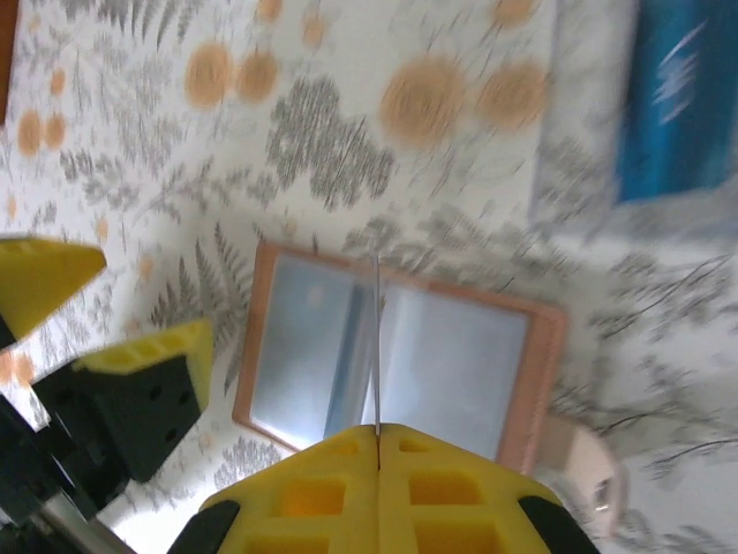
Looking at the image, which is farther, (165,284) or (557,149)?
(165,284)

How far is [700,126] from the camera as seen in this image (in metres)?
0.11

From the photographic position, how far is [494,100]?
191 mm

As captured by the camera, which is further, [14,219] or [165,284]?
[14,219]

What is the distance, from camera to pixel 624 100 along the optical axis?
0.14 metres

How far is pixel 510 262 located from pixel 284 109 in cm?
14.8

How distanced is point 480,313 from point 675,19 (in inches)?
4.64

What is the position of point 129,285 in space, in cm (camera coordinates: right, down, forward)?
(-16.9, 0.6, 31.2)

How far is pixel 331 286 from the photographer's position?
0.745 ft

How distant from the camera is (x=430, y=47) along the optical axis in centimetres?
20.5

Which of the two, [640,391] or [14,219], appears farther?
[14,219]

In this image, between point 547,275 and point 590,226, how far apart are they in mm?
25

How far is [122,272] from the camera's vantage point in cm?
31.5

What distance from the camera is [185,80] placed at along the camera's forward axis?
0.28 metres

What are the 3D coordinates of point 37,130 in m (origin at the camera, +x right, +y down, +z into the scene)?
(-0.281, -0.122, 0.373)

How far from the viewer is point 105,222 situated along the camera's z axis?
1.070 ft

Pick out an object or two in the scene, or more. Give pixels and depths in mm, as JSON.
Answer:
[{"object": "card holder", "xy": [461, 369], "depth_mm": 197}]

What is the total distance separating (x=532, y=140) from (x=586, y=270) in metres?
0.06
